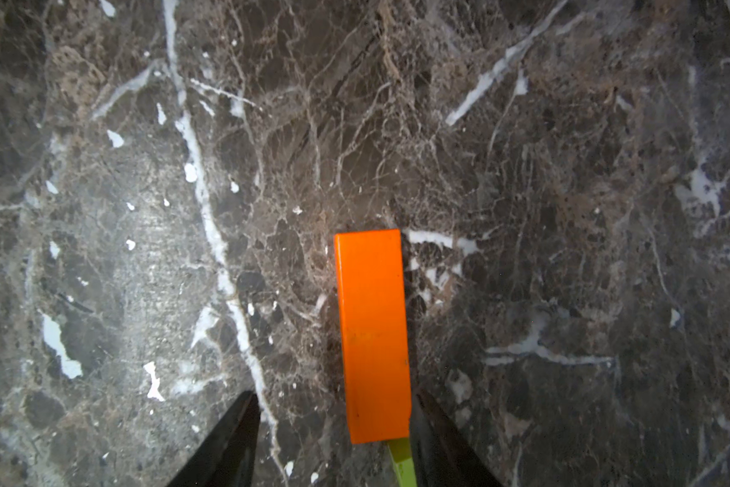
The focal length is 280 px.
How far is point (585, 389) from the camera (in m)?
0.149
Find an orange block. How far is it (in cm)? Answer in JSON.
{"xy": [367, 251], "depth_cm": 13.0}
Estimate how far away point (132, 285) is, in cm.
13.2
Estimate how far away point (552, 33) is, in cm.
14.1
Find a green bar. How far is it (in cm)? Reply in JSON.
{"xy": [398, 446], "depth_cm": 13.8}
